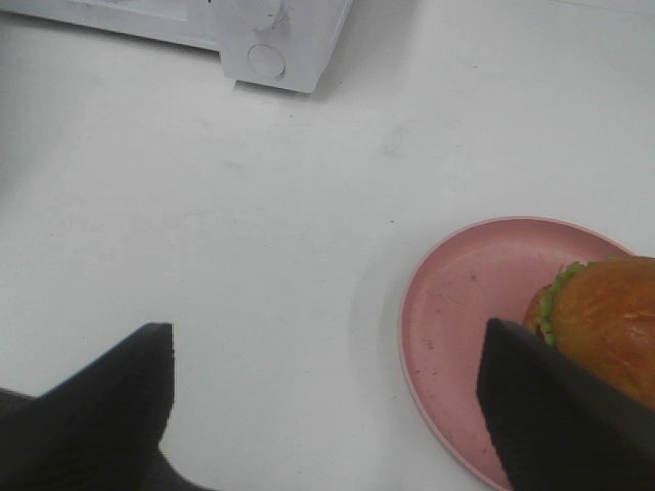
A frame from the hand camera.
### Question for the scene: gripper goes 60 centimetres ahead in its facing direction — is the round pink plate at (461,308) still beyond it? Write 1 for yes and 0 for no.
0

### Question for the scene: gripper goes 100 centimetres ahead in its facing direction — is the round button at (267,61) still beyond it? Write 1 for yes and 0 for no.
0

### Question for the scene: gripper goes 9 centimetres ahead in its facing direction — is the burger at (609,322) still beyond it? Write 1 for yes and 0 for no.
1

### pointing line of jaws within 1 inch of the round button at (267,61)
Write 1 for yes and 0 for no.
0

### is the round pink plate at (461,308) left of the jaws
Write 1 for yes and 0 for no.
0

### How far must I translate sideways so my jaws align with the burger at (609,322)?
Right by 0.159 metres

